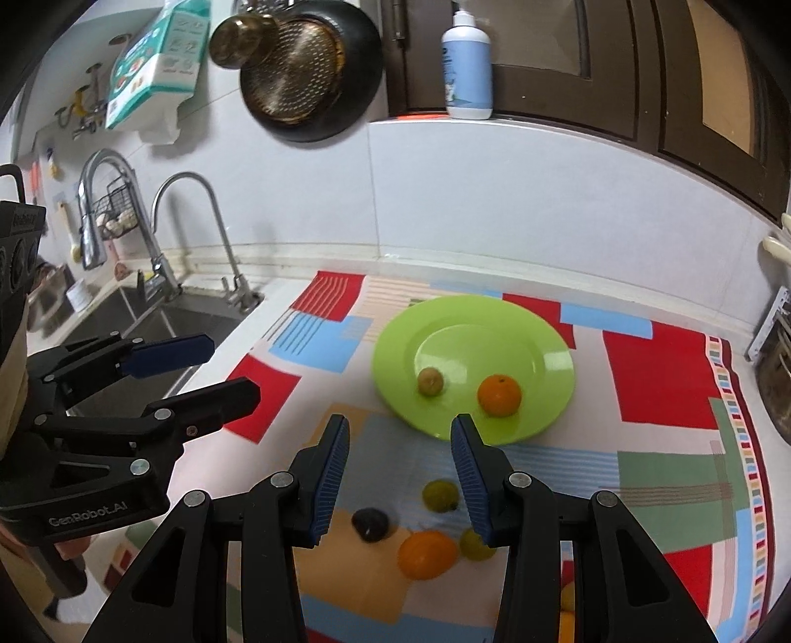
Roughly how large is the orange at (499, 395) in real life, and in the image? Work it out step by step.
True span ≈ 3.8 cm
Edges: (499, 374), (499, 417)
Span in the image = 417 - 374 = 43 px
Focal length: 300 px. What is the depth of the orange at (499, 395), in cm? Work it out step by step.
Depth = focal length · true span / span in the image = 300 · 3.8 / 43 = 26.5 cm
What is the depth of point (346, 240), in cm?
45.1
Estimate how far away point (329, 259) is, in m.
0.465
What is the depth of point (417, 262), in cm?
43.1
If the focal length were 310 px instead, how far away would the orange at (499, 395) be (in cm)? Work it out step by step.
Depth = focal length · true span / span in the image = 310 · 3.8 / 43 = 27.4 cm
